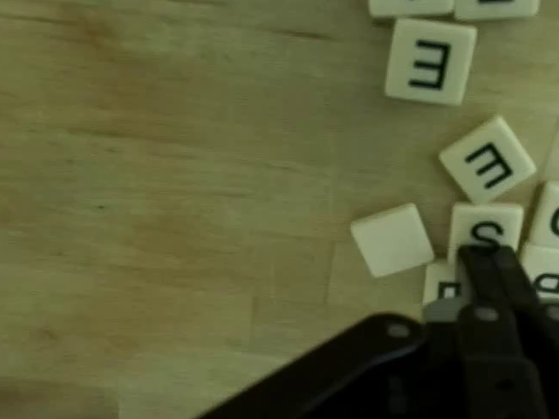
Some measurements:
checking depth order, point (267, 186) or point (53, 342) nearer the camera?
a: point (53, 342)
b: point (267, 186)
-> b
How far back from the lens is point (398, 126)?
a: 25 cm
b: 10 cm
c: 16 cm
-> c
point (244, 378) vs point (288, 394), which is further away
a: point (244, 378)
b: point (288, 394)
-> a
